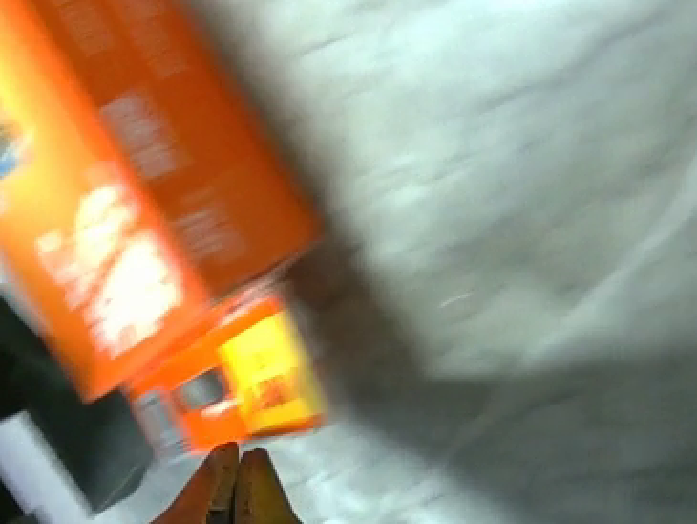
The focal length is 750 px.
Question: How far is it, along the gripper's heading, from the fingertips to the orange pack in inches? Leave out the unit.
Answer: 1.0

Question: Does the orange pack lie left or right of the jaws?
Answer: left

